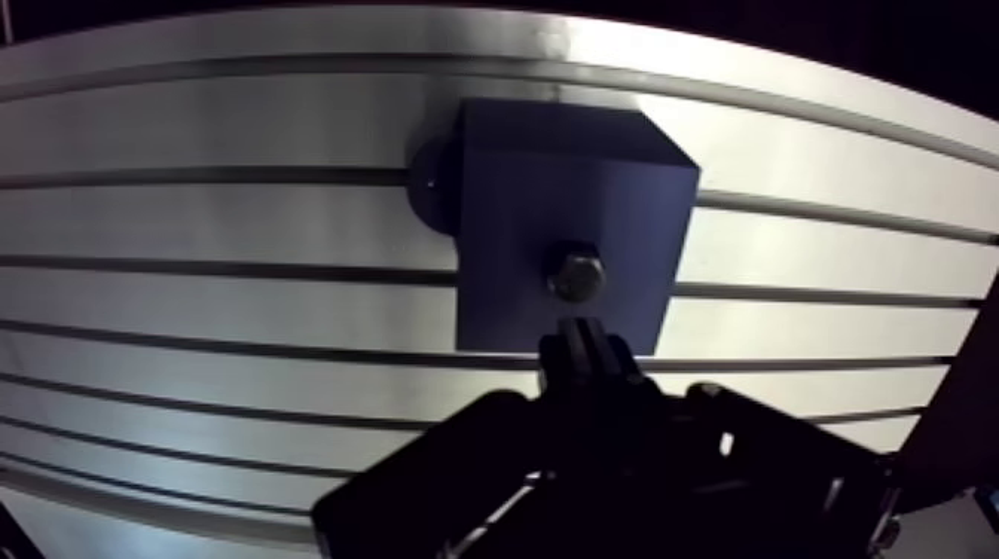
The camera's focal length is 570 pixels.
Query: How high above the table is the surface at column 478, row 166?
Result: 7.0 cm
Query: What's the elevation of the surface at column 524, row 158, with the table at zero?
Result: 6.9 cm
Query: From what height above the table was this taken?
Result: 22.9 cm
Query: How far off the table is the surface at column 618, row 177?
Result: 6.9 cm
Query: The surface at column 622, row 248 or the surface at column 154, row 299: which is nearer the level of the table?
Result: The surface at column 154, row 299
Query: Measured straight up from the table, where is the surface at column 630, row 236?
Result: 7.0 cm
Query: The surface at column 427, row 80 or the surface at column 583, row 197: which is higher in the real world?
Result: The surface at column 583, row 197
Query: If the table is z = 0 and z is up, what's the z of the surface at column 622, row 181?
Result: 7.0 cm
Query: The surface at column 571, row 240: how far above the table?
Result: 7.0 cm
